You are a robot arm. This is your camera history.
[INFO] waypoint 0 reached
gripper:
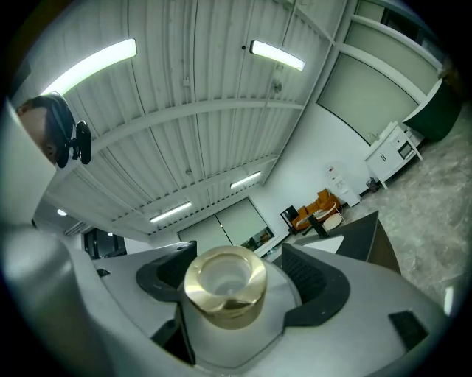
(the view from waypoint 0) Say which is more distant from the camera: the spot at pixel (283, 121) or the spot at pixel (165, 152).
spot at pixel (283, 121)

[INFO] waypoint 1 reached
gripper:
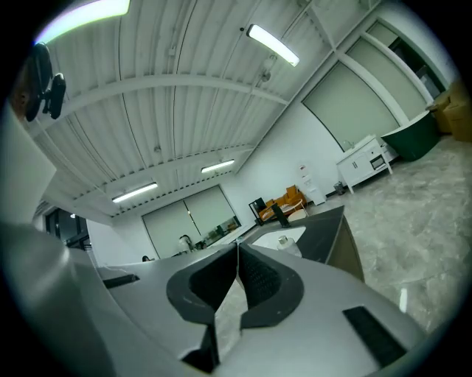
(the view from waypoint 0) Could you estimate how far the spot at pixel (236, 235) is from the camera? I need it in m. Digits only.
4.52

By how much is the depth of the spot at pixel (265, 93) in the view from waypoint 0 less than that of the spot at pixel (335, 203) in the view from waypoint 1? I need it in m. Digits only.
0.31

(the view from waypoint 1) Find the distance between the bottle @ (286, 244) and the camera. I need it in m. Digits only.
0.35

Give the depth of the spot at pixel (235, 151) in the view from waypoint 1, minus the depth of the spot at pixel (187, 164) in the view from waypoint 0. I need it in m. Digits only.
1.31

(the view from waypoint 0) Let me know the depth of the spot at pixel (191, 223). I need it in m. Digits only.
4.32

